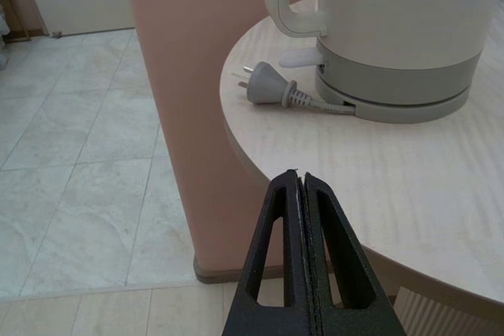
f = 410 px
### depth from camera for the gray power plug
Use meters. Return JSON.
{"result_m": 0.349}

